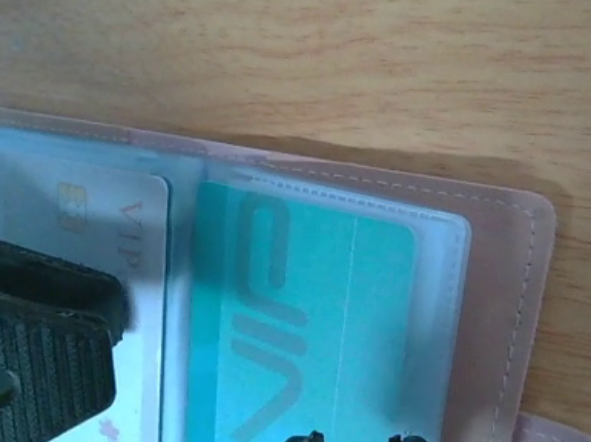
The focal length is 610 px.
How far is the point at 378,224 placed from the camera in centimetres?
11.1

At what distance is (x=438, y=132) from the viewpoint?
0.367 ft

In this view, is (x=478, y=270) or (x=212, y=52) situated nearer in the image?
(x=478, y=270)

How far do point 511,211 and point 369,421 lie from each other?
0.158ft

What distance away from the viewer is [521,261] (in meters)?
0.104

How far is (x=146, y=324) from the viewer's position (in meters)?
0.141

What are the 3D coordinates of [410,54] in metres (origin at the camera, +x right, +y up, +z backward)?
(0.022, 0.031, -0.113)

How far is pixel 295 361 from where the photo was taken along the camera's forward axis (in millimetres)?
121

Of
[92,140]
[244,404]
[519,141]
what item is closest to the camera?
[519,141]

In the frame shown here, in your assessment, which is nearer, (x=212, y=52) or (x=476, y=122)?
(x=476, y=122)

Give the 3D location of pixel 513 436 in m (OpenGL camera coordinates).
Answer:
(0.041, -0.040, -0.108)

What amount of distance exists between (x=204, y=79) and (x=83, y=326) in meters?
0.063

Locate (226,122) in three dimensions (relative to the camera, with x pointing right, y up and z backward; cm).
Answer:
(-1.5, 2.2, -13.7)

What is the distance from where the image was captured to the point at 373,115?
0.388 ft

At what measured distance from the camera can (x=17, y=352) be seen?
0.098 metres

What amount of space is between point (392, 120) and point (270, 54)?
0.101 feet

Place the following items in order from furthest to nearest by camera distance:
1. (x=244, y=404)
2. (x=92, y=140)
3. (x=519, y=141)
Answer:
(x=92, y=140) → (x=244, y=404) → (x=519, y=141)

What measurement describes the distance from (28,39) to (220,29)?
63 mm

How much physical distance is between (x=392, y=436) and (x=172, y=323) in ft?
0.185

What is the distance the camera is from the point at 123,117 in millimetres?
153

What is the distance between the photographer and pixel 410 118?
11.4 centimetres

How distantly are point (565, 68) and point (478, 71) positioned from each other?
15 millimetres
